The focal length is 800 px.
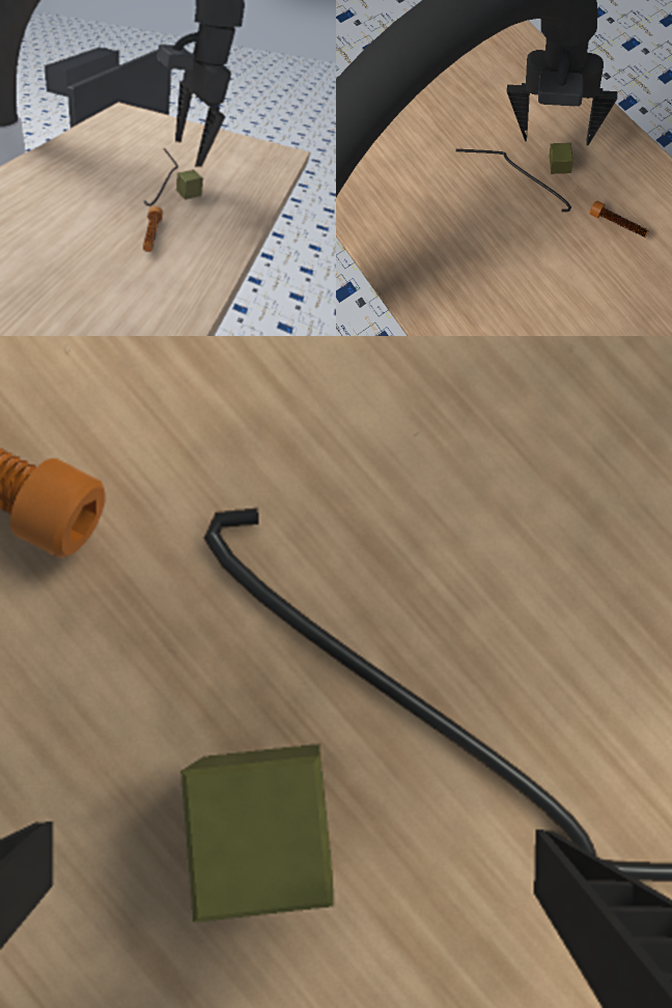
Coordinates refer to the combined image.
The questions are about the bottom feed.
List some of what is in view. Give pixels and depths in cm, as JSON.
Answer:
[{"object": "block", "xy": [257, 833], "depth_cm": 19.5}]

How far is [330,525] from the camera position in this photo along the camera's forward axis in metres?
0.236

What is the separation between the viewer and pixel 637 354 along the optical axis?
23.8cm

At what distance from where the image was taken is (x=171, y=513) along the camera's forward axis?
0.772 feet

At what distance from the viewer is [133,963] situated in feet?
0.768

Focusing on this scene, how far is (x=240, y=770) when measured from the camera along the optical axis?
0.195 m

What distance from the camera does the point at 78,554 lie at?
235 millimetres

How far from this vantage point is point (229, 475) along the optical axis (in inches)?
9.28

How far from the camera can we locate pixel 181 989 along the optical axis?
23.4 centimetres
